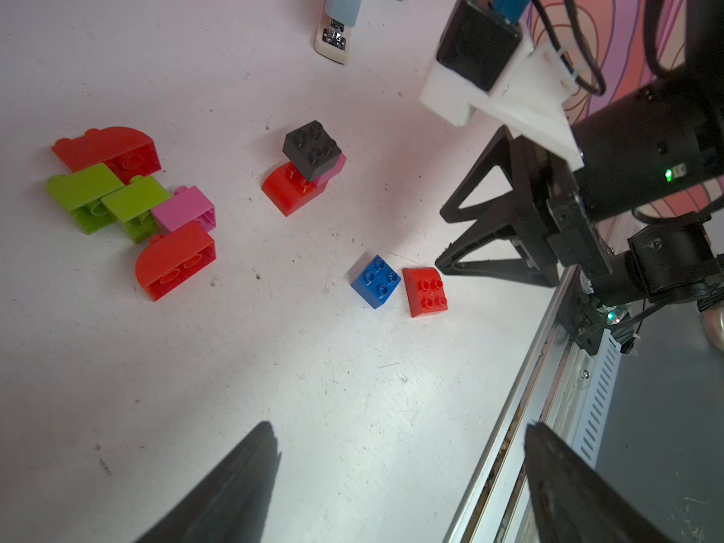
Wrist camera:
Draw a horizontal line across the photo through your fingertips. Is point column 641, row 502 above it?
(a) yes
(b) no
(b) no
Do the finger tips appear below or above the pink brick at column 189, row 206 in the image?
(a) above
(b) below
(b) below
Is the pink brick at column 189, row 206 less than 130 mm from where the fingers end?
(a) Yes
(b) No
(b) No
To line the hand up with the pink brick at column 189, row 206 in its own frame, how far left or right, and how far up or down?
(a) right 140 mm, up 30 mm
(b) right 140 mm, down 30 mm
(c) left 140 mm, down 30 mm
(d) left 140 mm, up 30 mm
(d) left 140 mm, up 30 mm
